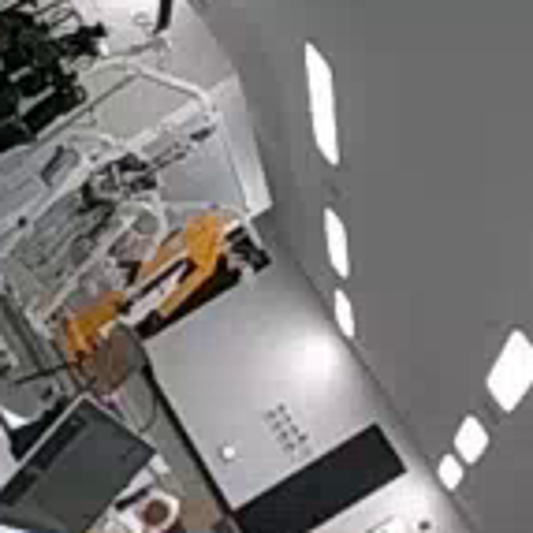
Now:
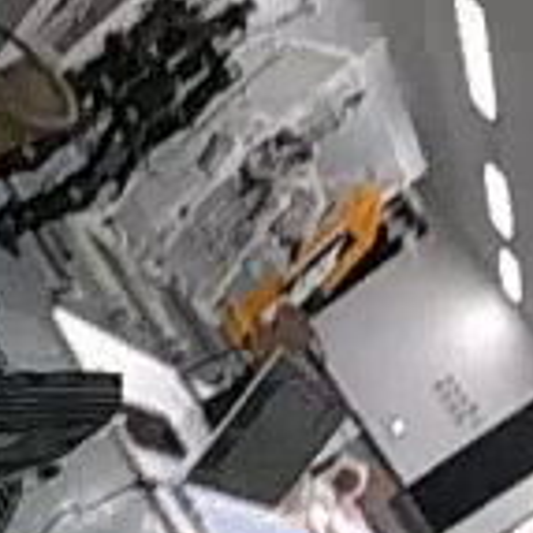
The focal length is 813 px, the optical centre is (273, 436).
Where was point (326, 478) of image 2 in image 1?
[133, 512]
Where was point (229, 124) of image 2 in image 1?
[74, 140]
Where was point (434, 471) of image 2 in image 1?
[260, 498]
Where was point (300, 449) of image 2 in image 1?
[105, 484]
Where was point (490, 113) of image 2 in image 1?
[333, 159]
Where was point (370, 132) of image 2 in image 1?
[217, 164]
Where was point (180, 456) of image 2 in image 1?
out of view
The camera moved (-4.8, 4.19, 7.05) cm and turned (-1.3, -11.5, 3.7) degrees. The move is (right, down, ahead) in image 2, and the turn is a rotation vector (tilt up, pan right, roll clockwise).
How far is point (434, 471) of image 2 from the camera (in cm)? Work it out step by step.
Match in image 1: (260, 498)
Lens distortion: small
Corrected for the turn = (260, 498) rotated by (1.3, 11.5, -3.7) degrees = (428, 476)
Disparity in x = 428 - 434 = -6 px, too small to triangulate
Depth ≈ 890.5 cm
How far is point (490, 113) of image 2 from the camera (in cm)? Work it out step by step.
Match in image 1: (333, 159)
Lens distortion: small
Corrected for the turn = (333, 159) rotated by (1.3, 11.5, -3.7) degrees = (483, 120)
Disparity in x = 483 - 490 = -7 px, too small to triangulate
Depth ≈ 586.8 cm
